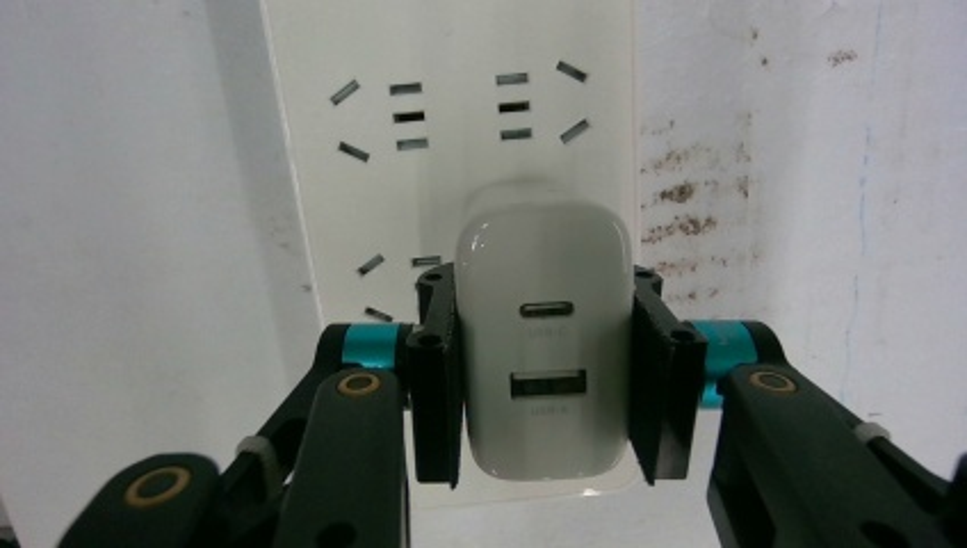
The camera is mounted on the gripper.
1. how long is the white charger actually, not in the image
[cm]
4.9 cm
